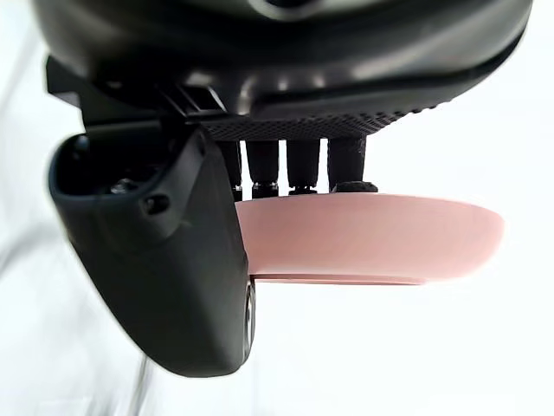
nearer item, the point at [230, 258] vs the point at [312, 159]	The point at [230, 258].
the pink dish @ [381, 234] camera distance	8.4 cm.
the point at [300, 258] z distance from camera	8.6 cm.
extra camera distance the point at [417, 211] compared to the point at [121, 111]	3.2 cm.
